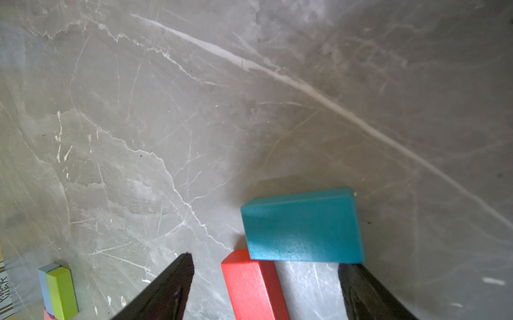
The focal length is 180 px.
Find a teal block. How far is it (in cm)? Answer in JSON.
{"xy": [305, 227], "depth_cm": 8.9}
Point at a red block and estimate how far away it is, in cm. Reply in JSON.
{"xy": [252, 280], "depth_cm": 10.6}
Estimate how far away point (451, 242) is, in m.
0.08
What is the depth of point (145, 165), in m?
0.16
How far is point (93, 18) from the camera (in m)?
0.17
